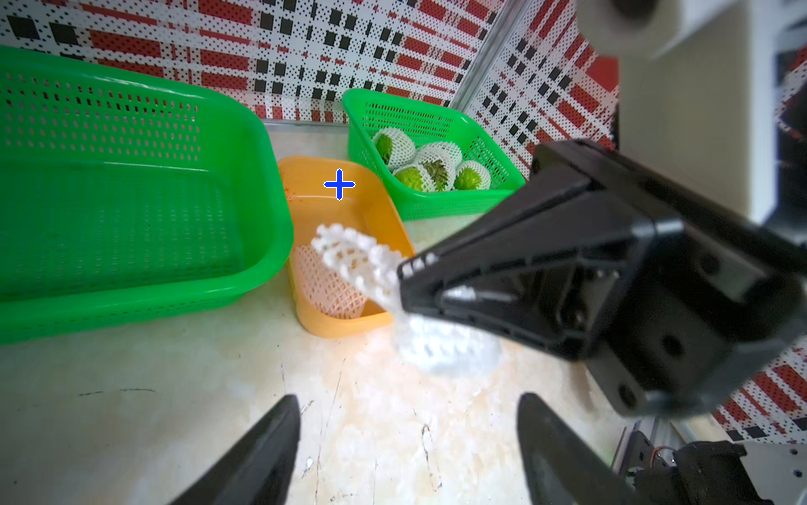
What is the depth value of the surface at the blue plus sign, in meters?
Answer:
0.45
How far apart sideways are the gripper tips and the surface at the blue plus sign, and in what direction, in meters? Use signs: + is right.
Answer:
-0.11
